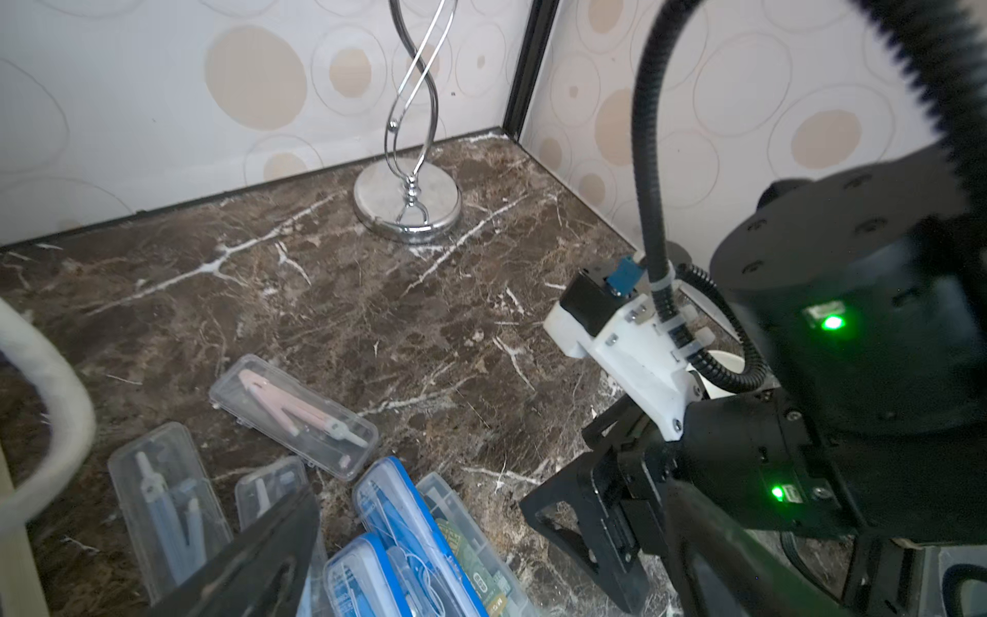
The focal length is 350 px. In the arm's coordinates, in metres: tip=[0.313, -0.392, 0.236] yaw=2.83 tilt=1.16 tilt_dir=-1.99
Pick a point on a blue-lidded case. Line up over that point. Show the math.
Blue-lidded case: pixel (392, 510)
Going straight down, the gripper lands at: (424, 562)
Offset right in the picture ≈ -0.026 m
Offset up in the picture ≈ 0.028 m
Picture right, in the arm's axes = (cos(yaw), sin(yaw)) = (cos(2.83), sin(2.83)) = (-0.952, 0.307)
Picture up, in the arm's axes = (-sin(yaw), cos(yaw)) = (-0.307, -0.952)
Move = offset right × picture right + offset up × picture up = -0.026 × (-0.952, 0.307) + 0.028 × (-0.307, -0.952) = (0.016, -0.035) m
New position = tip + move = (0.313, -0.392) + (0.016, -0.035) = (0.329, -0.427) m
Length of the move = √(0.016² + (-0.035)²) = 0.038 m
Lined up before the move (within 0.02 m)? 0.038 ≥ 0.02, so no
